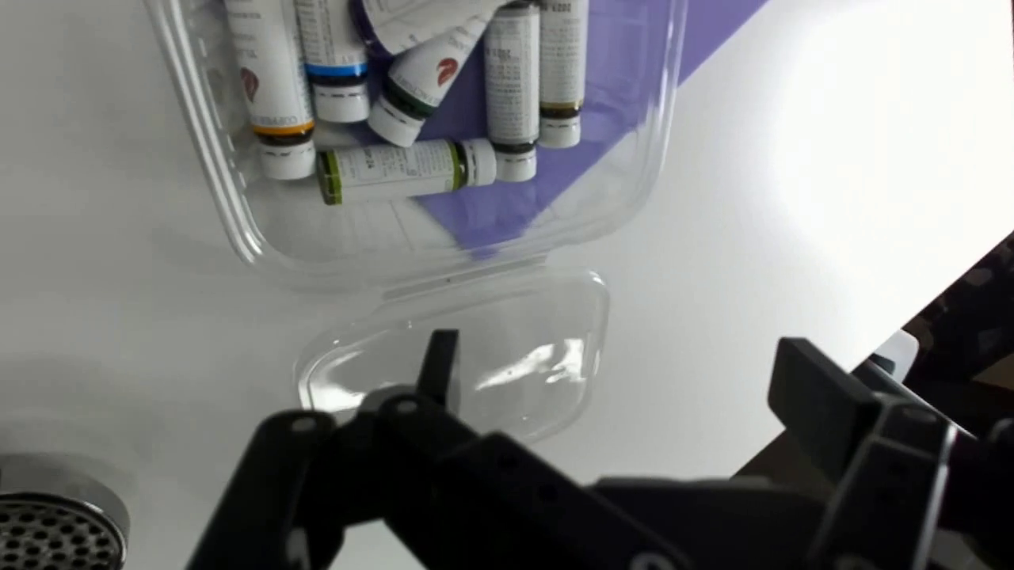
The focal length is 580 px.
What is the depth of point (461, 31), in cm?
21.9
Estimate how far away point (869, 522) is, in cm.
7.8
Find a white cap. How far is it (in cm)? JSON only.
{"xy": [287, 161], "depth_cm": 23.4}
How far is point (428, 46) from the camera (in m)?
0.22
